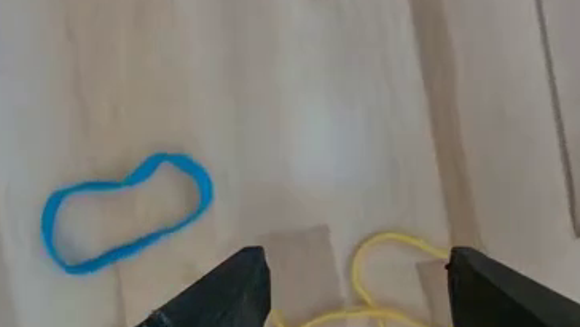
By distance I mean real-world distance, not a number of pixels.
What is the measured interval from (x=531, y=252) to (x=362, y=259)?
61mm

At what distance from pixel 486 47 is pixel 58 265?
0.187m

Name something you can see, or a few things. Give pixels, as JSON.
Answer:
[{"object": "yellow band", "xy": [352, 319]}, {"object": "blue band", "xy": [123, 212]}]

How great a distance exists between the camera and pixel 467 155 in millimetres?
186

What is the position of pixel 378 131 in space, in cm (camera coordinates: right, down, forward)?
(3.3, -1.2, 19.1)

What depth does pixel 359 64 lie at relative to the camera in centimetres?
19.3

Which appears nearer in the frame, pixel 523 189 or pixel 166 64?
pixel 523 189

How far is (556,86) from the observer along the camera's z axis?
7.10 inches

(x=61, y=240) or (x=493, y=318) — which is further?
(x=61, y=240)

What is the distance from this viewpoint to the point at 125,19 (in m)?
0.209

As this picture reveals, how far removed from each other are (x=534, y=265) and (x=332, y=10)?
0.392 feet

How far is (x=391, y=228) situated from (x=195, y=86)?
9.2cm

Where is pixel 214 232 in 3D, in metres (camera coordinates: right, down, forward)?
(-0.029, 0.027, 0.203)

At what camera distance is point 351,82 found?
19.3 cm

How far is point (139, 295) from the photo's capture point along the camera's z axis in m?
0.208

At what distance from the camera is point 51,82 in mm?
214

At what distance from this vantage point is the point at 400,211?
0.623 ft

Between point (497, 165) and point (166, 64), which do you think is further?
point (166, 64)
